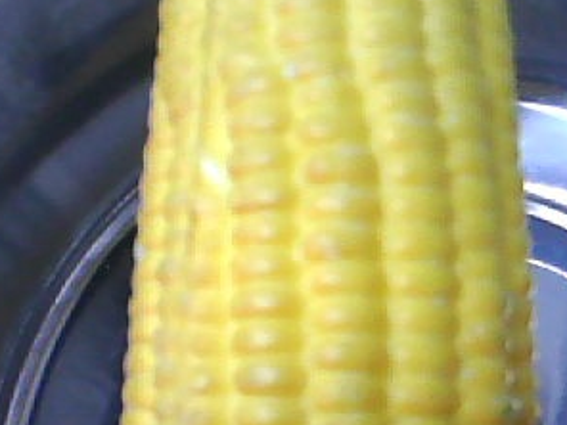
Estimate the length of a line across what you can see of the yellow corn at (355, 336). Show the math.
Physical size ≈ 4.2 cm
Opposite edges: (131, 336), (531, 336)
Apparent size = 531 − 131 = 400 px
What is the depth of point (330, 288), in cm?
8.9
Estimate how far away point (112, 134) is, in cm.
20.7
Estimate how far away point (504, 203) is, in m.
0.100
